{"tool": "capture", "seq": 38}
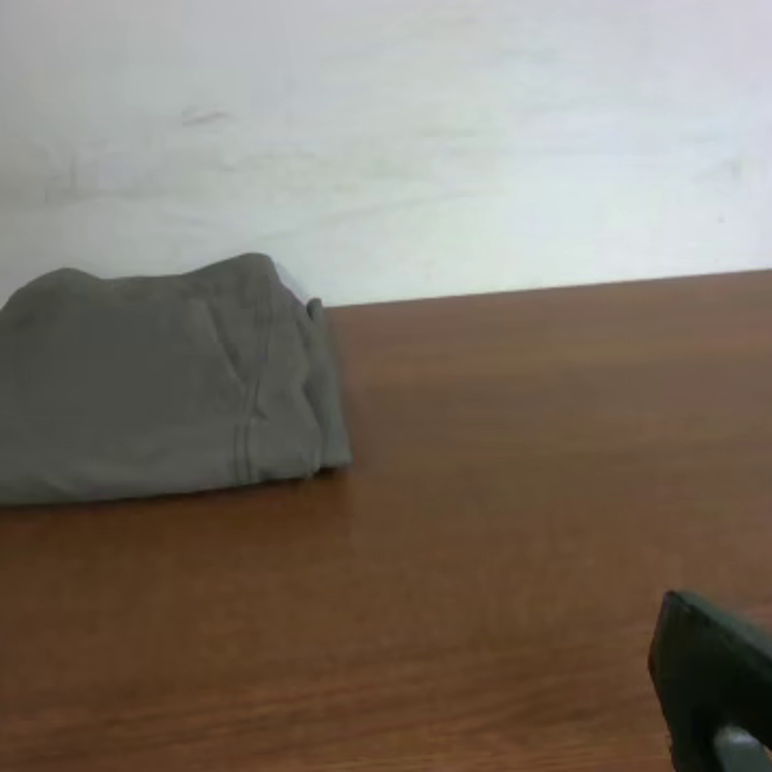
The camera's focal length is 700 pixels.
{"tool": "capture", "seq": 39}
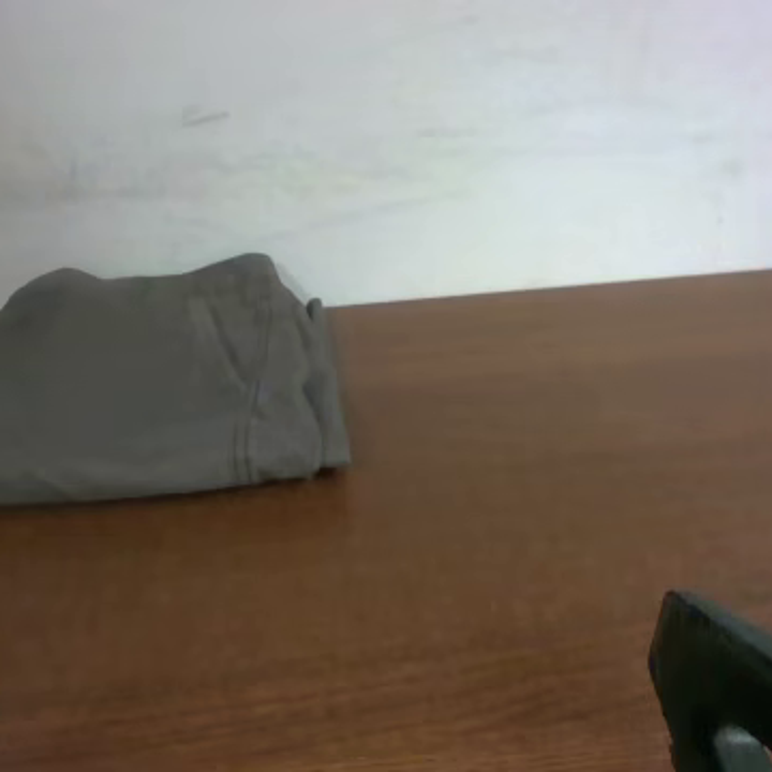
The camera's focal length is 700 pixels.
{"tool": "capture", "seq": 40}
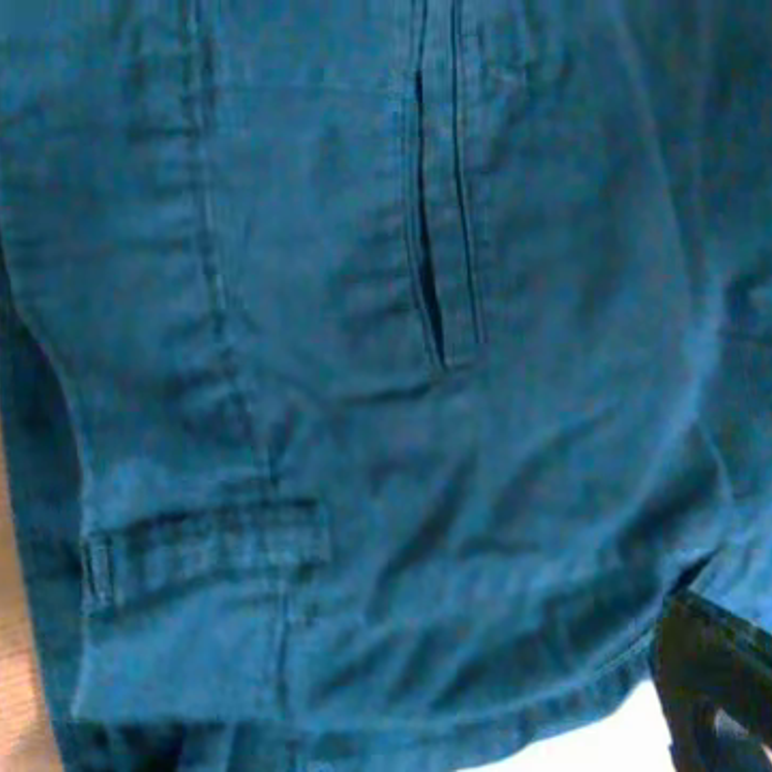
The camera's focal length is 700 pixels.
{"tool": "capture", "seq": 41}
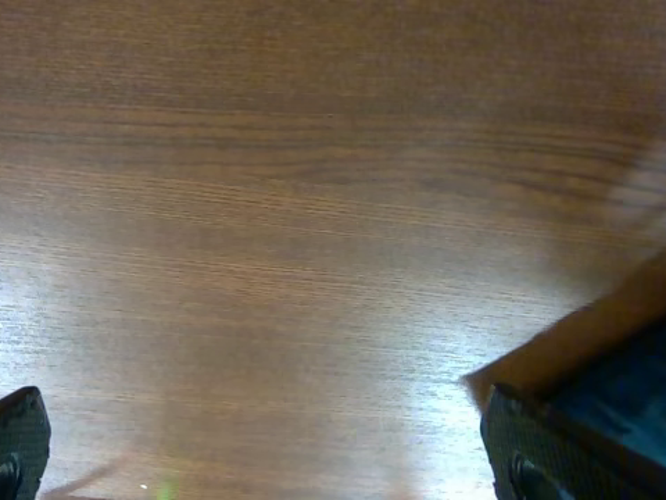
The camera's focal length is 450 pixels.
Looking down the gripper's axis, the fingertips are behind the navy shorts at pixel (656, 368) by 151 mm.
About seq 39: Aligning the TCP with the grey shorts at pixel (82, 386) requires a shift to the left.
